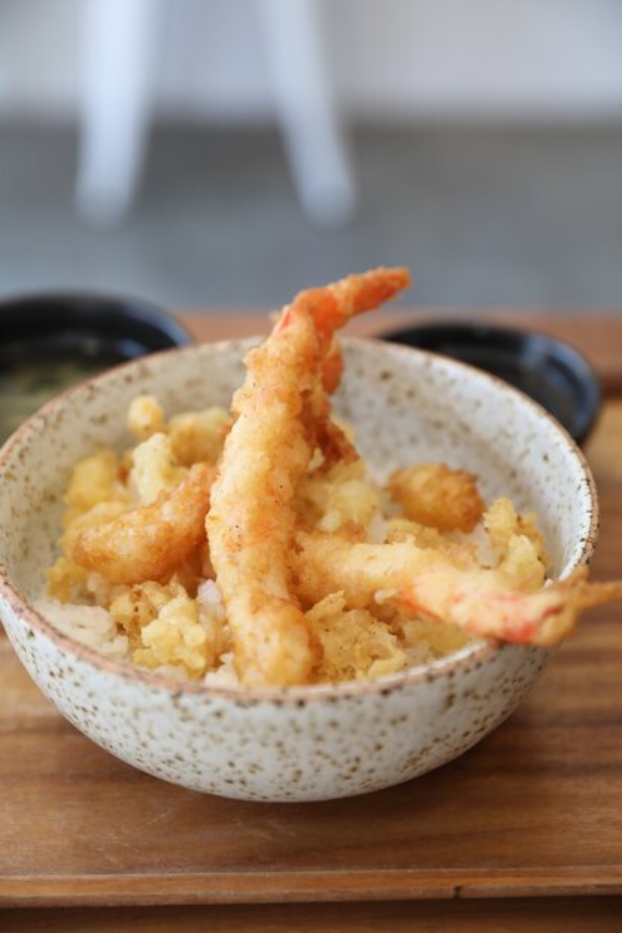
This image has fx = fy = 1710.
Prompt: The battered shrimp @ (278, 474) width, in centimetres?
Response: 3.1 centimeters

